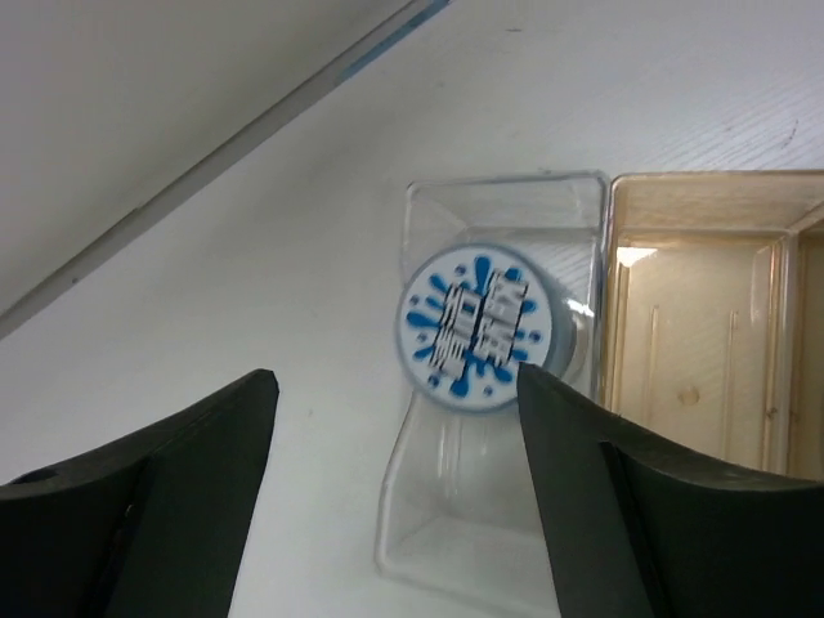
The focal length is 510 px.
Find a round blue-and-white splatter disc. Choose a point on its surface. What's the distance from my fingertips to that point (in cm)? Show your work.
Where the fingertips would meet: pixel (396, 378), depth ≈ 14.9 cm
Round blue-and-white splatter disc: pixel (473, 312), depth ≈ 18.4 cm
Ahead = object depth − fingertip depth = 18.4 − 14.9 = 3.5 cm
Right of the fingertips ≈ 2.6 cm
Down from the fingertips ≈ -1.9 cm
Straight-line distance = √(ahead² + right² + down²) = √(3.5² + 2.6² + (-1.9)²) = 4.8 cm
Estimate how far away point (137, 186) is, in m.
0.34
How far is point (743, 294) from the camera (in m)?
0.22
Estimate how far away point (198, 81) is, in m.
0.28
